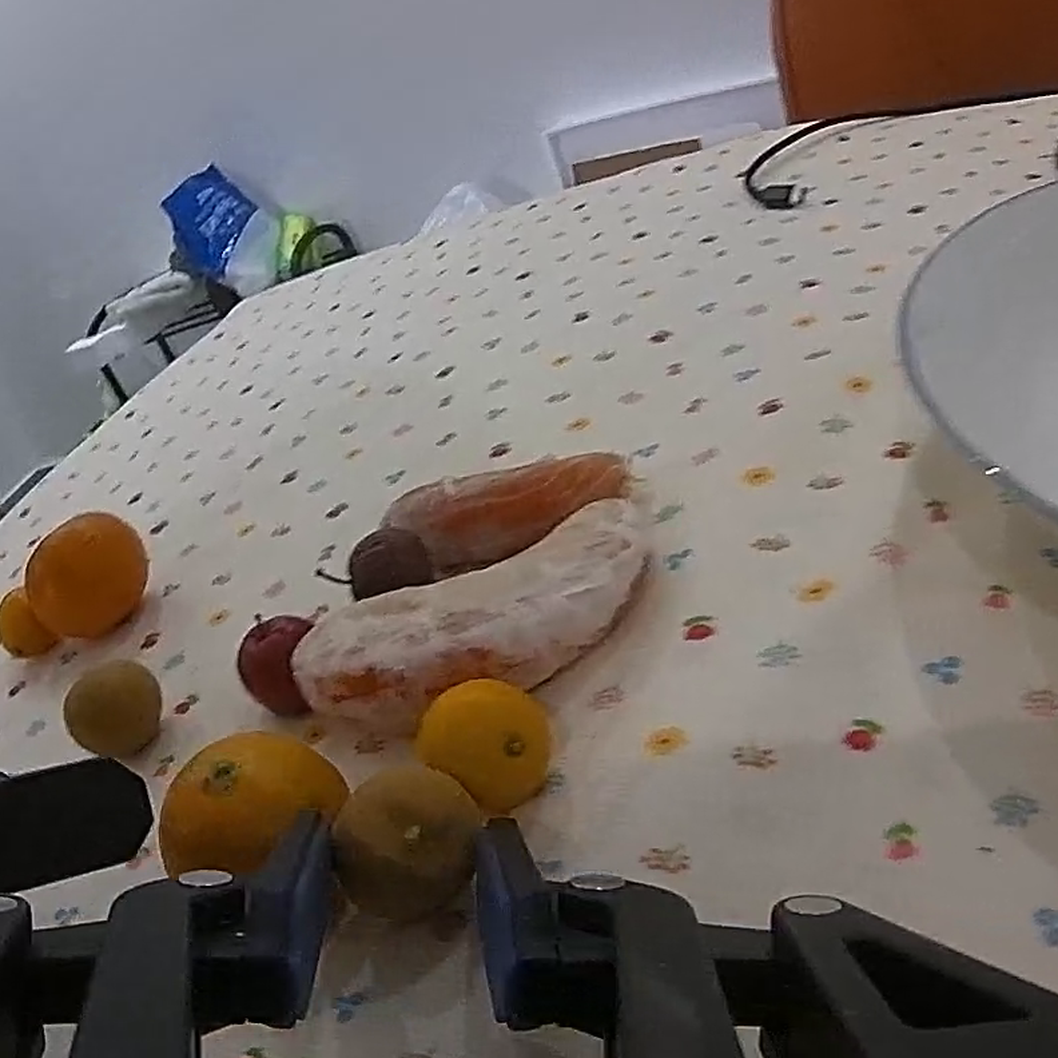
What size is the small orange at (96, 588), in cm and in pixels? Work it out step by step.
Actual size ≈ 3.8 cm
Opposite edges: (53, 529), (121, 622)
Apparent size = sqrt((121 - 53)^2 + (622 - 529)^2) = 115 px
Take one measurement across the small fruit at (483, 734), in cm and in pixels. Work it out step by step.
Actual size ≈ 2.5 cm
Opposite edges: (435, 699), (544, 779)
Apparent size = sqrt((544 - 435)^2 + (779 - 699)^2) = 135 px
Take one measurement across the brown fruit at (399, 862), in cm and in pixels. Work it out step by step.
Actual size ≈ 2.3 cm
Opposite edges: (387, 918), (420, 766)
Apparent size = sqrt((420 - 387)^2 + (918 - 766)^2) = 156 px
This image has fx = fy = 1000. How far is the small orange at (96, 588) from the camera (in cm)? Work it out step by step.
Depth = focal length * actual size / apparent size = 1000 * 3.8 / 115 = 33.0 cm
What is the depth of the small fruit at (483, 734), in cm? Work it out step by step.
Depth = focal length * actual size / apparent size = 1000 * 2.5 / 135 = 18.5 cm
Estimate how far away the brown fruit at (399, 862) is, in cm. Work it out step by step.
Depth = focal length * actual size / apparent size = 1000 * 2.3 / 156 = 14.7 cm
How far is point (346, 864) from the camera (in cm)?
14.2
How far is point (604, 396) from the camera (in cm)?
31.3
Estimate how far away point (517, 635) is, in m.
0.206
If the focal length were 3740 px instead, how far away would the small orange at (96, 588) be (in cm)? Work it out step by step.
Depth = focal length * actual size / apparent size = 3740 * 3.8 / 115 = 123.6 cm
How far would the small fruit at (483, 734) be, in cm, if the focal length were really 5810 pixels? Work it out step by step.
Depth = focal length * actual size / apparent size = 5810 * 2.5 / 135 = 107.6 cm
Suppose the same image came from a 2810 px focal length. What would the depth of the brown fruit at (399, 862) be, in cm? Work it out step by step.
Depth = focal length * actual size / apparent size = 2810 * 2.3 / 156 = 41.4 cm
